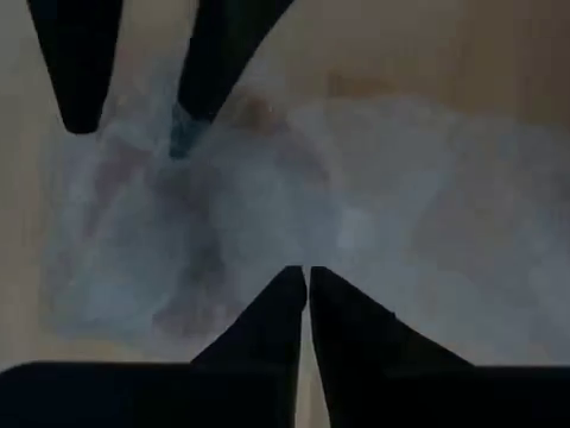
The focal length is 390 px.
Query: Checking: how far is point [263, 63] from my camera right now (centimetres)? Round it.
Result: About 23 centimetres from the camera.
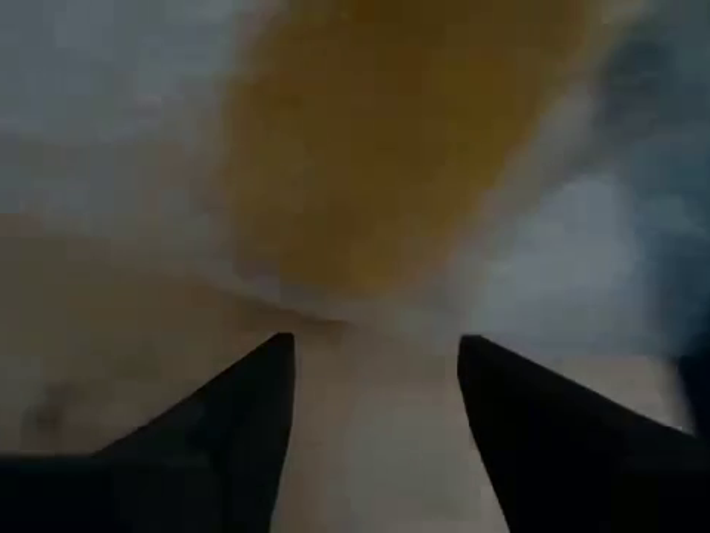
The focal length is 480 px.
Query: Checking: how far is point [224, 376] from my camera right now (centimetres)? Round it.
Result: About 8 centimetres from the camera.
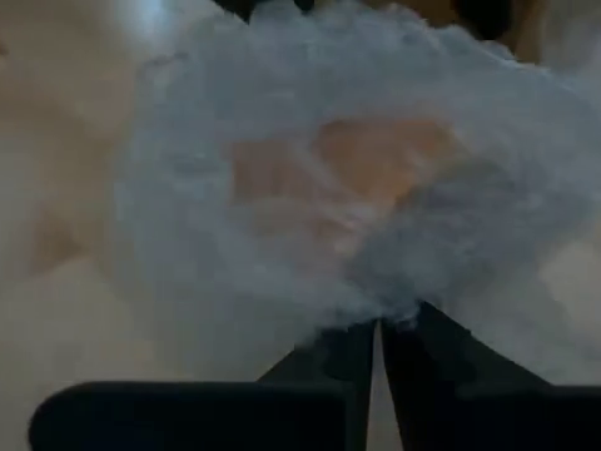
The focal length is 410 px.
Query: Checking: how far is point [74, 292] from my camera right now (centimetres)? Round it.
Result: About 17 centimetres from the camera.
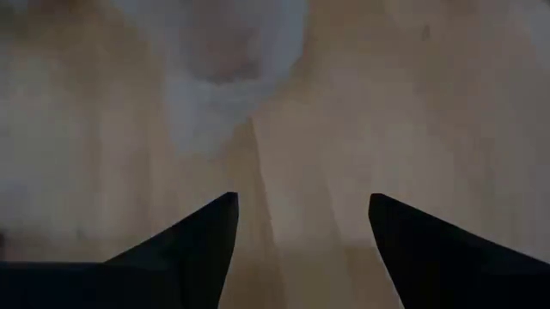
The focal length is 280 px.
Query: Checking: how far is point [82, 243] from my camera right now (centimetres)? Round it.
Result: About 20 centimetres from the camera.
